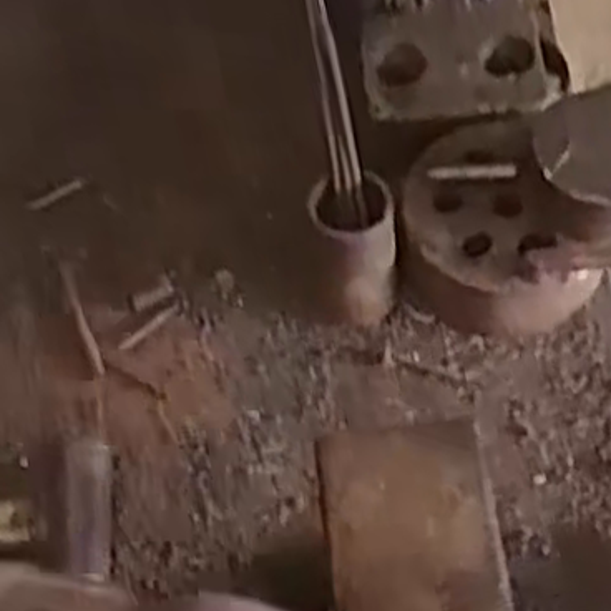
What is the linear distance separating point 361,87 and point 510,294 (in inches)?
5.10

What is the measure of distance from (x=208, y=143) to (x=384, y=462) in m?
0.28

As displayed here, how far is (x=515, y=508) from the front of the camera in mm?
547

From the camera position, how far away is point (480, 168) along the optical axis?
59.6cm

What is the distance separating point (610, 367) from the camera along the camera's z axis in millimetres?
577

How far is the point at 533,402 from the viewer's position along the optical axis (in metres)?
0.58

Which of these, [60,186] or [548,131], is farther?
[60,186]

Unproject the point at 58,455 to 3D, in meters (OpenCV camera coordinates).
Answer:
(-0.119, 0.074, 0.585)

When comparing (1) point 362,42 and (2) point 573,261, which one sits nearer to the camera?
(2) point 573,261

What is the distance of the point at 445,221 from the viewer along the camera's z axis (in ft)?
1.93

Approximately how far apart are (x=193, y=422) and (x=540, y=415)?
0.17m

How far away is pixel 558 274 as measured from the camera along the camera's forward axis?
1.888 feet

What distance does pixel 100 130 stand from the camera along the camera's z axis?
673 mm

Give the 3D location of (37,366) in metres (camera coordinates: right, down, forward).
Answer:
(-0.134, 0.032, 0.613)

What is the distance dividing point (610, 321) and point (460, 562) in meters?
0.23

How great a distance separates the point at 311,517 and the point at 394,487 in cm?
14.7

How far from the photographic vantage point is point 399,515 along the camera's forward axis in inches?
16.41

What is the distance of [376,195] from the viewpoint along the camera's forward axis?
0.56 m

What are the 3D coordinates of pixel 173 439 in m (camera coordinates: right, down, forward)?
(-0.065, 0.067, 0.593)

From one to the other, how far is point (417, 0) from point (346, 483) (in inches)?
13.77
